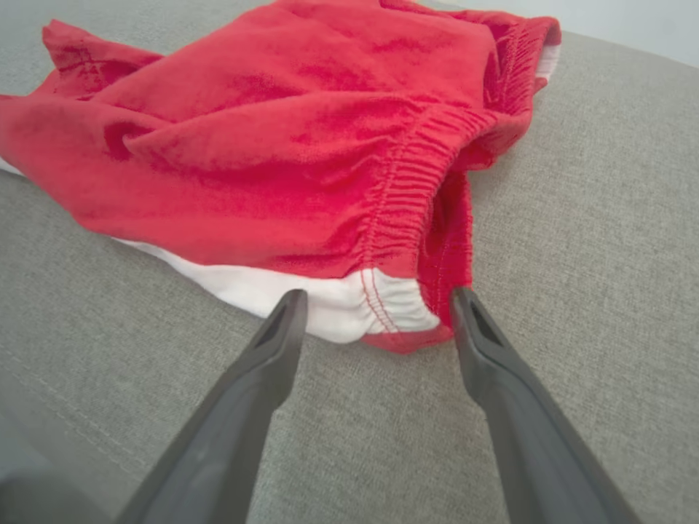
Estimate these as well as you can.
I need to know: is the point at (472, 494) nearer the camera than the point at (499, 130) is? Yes.
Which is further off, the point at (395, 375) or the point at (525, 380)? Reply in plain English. In terms of distance to the camera, between the point at (395, 375) and the point at (525, 380) the larger belongs to the point at (395, 375).
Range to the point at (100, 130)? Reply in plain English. The point at (100, 130) sits 6.3 inches from the camera.
